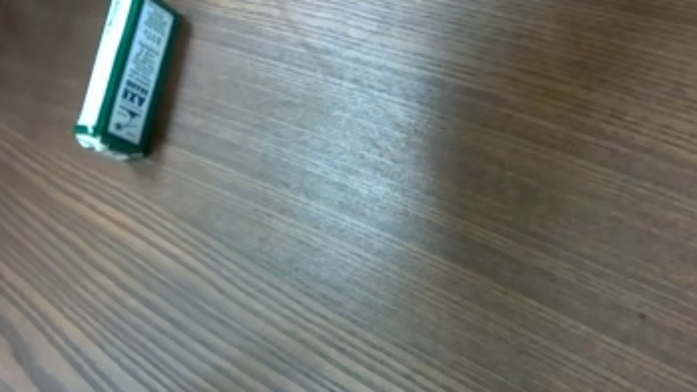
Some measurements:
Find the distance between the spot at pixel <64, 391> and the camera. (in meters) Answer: 0.392
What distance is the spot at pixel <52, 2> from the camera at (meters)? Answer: 0.482
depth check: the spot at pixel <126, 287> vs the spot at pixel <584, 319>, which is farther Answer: spot at pixel <126, 287>
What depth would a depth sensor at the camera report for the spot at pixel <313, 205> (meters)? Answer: 0.339
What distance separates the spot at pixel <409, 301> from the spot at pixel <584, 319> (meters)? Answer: 0.080
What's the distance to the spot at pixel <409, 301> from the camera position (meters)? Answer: 0.301
